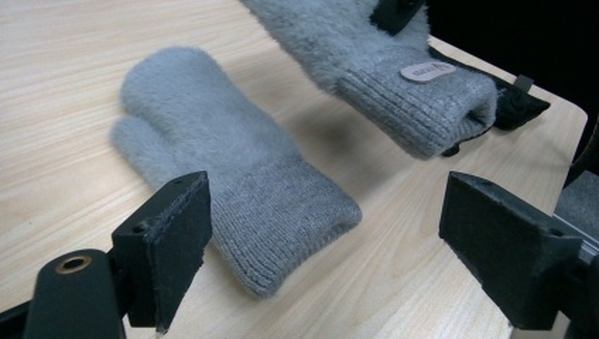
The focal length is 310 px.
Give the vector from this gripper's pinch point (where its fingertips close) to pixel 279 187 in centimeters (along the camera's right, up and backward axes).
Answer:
(-2.2, -0.4, -7.0)

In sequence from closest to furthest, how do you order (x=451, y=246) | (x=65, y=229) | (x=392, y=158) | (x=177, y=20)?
1. (x=451, y=246)
2. (x=65, y=229)
3. (x=392, y=158)
4. (x=177, y=20)

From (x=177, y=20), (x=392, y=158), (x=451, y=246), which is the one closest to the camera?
(x=451, y=246)

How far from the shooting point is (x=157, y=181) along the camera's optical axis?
188mm

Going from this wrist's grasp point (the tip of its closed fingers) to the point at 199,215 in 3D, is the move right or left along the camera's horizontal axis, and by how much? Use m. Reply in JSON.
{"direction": "left", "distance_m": 0.039}

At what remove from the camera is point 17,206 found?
17.7 cm

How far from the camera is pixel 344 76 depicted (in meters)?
0.169

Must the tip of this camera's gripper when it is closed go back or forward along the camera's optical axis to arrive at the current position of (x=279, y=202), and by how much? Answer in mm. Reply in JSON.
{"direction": "forward", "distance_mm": 62}

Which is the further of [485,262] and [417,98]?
[417,98]

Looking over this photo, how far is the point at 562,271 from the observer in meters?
0.063

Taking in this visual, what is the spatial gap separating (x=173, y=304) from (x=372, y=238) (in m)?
0.153

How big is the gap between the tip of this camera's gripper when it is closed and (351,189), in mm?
121

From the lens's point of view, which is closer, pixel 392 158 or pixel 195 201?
pixel 195 201

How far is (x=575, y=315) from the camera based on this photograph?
2.36 inches

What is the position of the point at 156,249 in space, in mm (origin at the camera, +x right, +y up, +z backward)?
(-30, -17, -64)

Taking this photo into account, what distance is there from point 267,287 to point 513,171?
0.254 m

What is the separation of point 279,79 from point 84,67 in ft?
0.593

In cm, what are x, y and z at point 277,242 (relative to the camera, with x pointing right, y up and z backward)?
(-1.1, -3.7, -15.6)

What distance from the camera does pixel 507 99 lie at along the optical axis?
12.92 inches

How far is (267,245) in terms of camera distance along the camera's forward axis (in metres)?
0.155

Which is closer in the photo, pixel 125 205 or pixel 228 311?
pixel 228 311

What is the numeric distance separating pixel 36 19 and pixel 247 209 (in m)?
0.340

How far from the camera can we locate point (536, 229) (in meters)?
0.064

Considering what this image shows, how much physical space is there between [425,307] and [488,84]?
12.8 cm

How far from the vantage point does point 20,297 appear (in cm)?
14.5

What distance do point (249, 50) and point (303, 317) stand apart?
29.1 cm

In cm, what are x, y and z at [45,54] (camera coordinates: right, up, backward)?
(-23.3, 10.6, -28.1)
